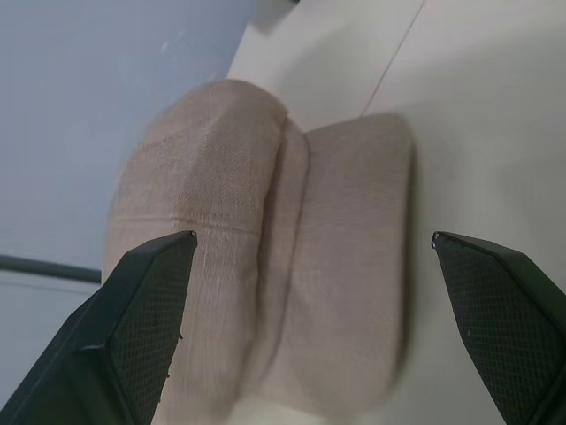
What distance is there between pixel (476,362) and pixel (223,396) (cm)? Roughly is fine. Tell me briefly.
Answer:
About 13 cm apart.
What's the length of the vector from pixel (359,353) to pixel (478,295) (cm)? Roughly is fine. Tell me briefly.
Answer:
I'd say 10 cm.
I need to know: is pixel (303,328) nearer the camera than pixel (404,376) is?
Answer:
No
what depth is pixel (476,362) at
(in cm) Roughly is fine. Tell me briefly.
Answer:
Looks like 8 cm.
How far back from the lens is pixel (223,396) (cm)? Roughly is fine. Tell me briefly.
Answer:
17 cm, roughly.
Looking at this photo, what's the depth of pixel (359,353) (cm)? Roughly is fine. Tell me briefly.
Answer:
Somewhere near 17 cm.
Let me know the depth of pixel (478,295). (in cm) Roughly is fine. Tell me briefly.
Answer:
Estimated at 8 cm.
